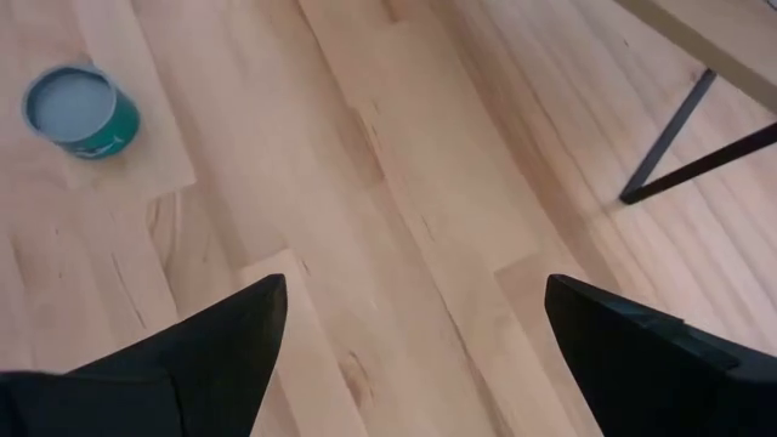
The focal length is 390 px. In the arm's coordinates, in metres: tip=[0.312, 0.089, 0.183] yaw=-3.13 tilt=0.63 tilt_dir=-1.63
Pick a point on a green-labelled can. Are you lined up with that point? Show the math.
Green-labelled can: at (81, 114)
Where the gripper would land if lowered straight down: (384, 314)
Offset right in the picture ~ -0.228 m
Offset up in the picture ~ 0.144 m
Picture right, in the arm's axes = (cos(yaw), sin(yaw)) = (cos(-3.13), sin(-3.13)) = (-1.000, -0.012)
Picture up, in the arm's axes = (-sin(yaw), cos(yaw)) = (0.012, -1.000)
Move = offset right * picture right + offset up * picture up = -0.228 * (-1.000, -0.012) + 0.144 * (0.012, -1.000) = (0.230, -0.141) m
New position = tip + move = (0.312, 0.089) + (0.230, -0.141) = (0.542, -0.052) m
Distance to move = sqrt(0.230**2 + (-0.141)**2) = 0.270 m
Lined up (within 0.02 m)? 0.270 >= 0.02, so no
